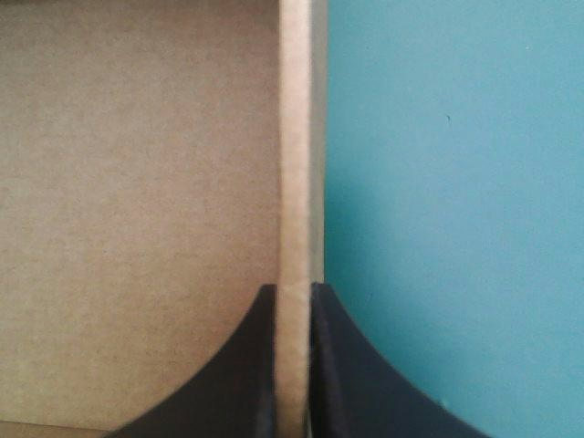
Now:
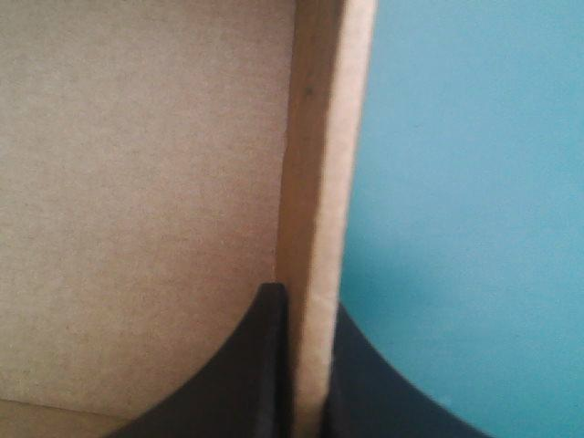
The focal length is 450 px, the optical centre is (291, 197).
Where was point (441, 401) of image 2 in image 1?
[442, 397]
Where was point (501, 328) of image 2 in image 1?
[484, 349]
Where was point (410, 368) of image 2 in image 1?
[421, 371]
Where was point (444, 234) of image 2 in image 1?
[446, 283]
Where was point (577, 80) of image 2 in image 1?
[533, 192]
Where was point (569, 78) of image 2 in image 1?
[528, 190]
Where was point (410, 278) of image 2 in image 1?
[422, 310]
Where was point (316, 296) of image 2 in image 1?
moved
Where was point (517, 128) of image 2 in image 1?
[494, 219]
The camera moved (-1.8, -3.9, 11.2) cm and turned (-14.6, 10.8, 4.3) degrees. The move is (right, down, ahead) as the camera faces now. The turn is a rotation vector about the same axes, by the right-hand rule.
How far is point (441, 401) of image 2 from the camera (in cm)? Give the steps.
Match in image 1: (442, 397)
Lens distortion: small
Corrected for the turn = (442, 397) rotated by (14.6, -10.8, -4.3) degrees = (354, 258)
Shift in y = 258 − 401 = -143 px
Pixels from centre = 258 − 197 = 61 px
Depth = (focal length × move down − pixels from centre × move ahead) ÷ shift = (450 × (-3.9) − 61 × 11.2) ÷ (-143) = (-1755 − 683.2) ÷ (-143) = -2438.2 ÷ (-143) = 17.1 cm
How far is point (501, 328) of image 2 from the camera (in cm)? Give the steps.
Match in image 1: (484, 349)
Lens distortion: small
Corrected for the turn = (484, 349) rotated by (14.6, -10.8, -4.3) degrees = (389, 214)
Shift in y = 214 − 328 = -114 px
Pixels from centre = 214 − 197 = 17 px
Depth = (focal length × move down − pixels from centre × move ahead) ÷ shift = (450 × (-3.9) − 17 × 11.2) ÷ (-114) = (-1755 − 190.4) ÷ (-114) = -1945.4 ÷ (-114) = 17.1 cm
